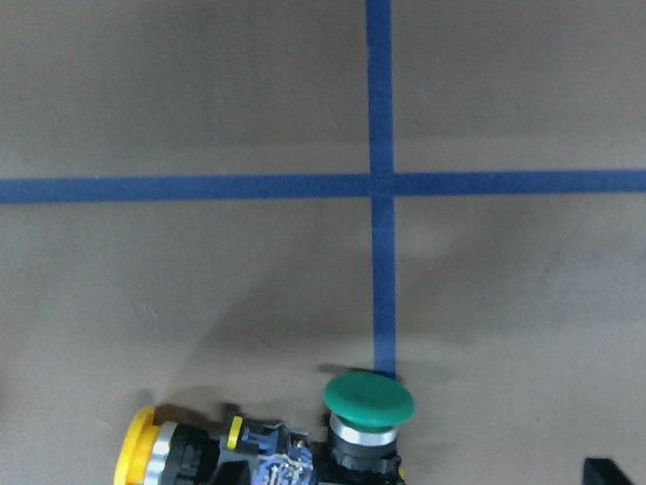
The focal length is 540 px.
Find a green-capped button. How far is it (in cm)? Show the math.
Pixel: (368, 400)
Endpoints: (325, 401), (413, 401)
Size in the image = 413 - 325 = 88 px
True size ≈ 3.6 cm
Distance = focal length × true size / size in the image = 540 × 3.6 / 88 = 22.1 cm
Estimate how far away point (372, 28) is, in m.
0.22
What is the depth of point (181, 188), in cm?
22.5
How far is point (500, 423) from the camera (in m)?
0.25
